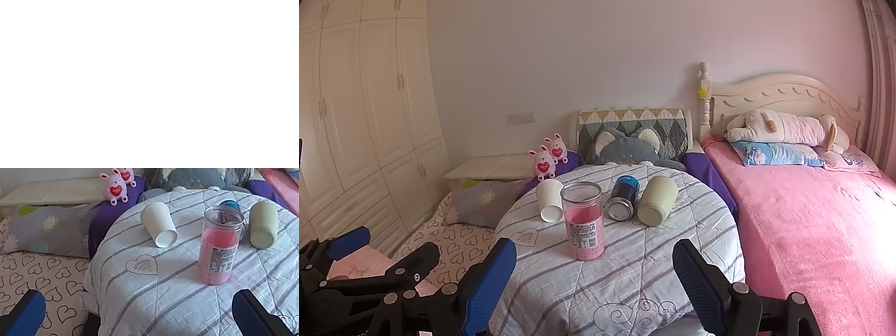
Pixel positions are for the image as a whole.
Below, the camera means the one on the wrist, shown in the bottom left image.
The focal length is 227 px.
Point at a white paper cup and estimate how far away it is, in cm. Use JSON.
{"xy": [159, 224], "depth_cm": 49.2}
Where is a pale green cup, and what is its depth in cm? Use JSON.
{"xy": [263, 224], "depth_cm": 44.1}
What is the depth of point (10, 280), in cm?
104.6
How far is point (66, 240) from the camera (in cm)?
118.0
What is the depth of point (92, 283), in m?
0.547
